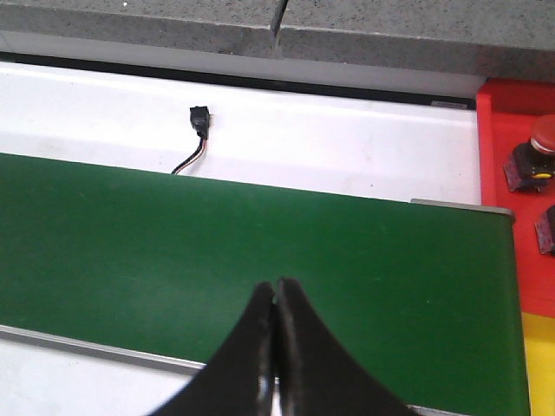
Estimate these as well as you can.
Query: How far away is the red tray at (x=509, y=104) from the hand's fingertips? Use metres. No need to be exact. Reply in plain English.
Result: Straight-line range from the fingertips to the red tray: 0.44 metres.
